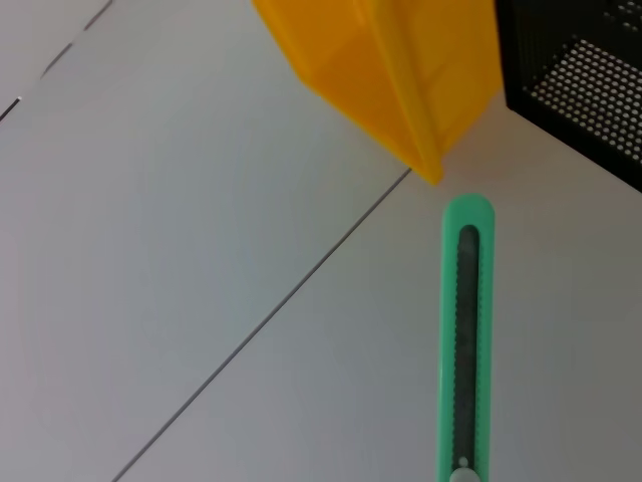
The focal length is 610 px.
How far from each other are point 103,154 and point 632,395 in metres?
0.49

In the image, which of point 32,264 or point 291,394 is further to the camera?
point 32,264

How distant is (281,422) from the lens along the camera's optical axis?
0.44 m

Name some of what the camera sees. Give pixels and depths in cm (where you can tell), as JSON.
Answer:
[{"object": "bright yellow rectangular bin", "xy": [401, 70], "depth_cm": 28.6}, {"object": "black mesh cup", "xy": [587, 81]}, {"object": "slim mint-green plastic cutter", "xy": [463, 342]}]

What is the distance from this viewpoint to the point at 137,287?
20.68 inches

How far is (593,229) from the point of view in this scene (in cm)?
40.4

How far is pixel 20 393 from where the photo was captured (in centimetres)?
53.6

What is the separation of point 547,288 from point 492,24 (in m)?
0.17

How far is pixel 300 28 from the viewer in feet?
1.34

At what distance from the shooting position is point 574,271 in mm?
399

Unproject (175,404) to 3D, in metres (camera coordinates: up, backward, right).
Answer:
(-0.124, -0.474, -0.107)

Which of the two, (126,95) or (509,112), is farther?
(126,95)

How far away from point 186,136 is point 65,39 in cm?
21.2

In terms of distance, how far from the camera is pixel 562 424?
37.2 centimetres

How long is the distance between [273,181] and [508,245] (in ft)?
0.64

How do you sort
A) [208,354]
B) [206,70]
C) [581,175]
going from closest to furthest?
[581,175] < [208,354] < [206,70]

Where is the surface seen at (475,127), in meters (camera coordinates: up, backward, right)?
(0.087, -0.458, 0.120)

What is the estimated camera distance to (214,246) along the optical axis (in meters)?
0.51
